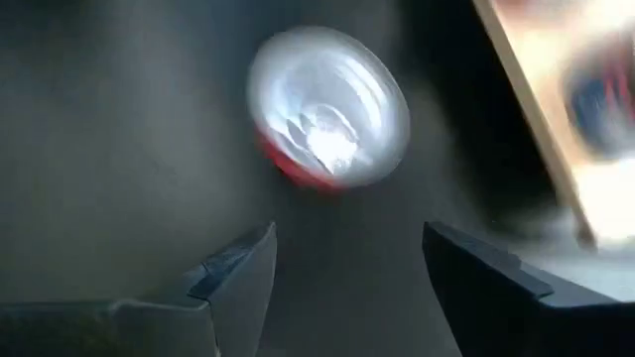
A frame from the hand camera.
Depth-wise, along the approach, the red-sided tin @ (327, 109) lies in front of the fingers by 3.7 inches.
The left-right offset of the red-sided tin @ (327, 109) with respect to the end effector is 0.3 inches to the left.
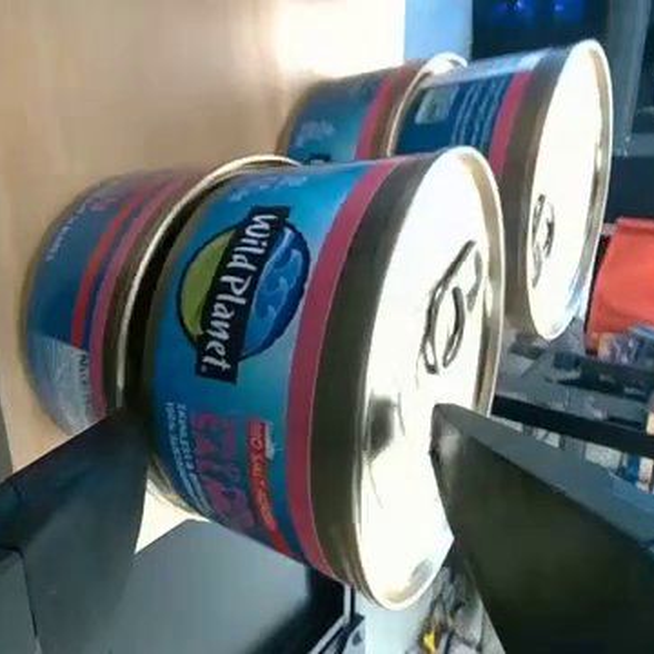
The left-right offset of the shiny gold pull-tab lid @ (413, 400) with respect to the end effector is 0.8 inches to the right.
